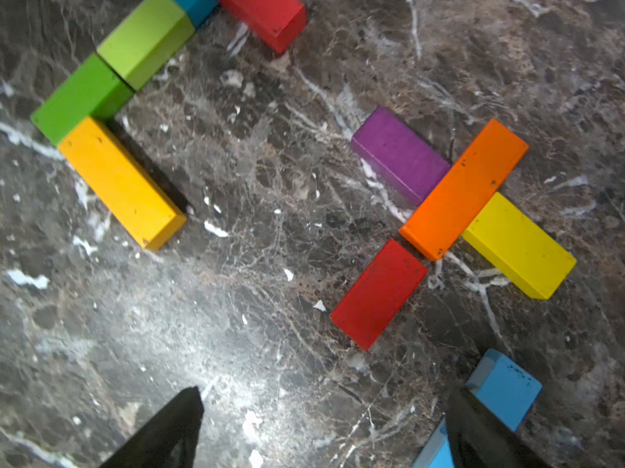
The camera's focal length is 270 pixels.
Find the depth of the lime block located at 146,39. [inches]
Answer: 7.6 in.
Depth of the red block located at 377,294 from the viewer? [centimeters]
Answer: 16.5 cm.
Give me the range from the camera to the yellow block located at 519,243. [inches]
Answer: 6.4 in.
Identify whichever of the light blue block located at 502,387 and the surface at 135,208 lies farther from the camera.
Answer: The surface at 135,208.
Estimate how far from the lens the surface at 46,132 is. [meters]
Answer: 0.190 m.
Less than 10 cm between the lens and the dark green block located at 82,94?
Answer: No.
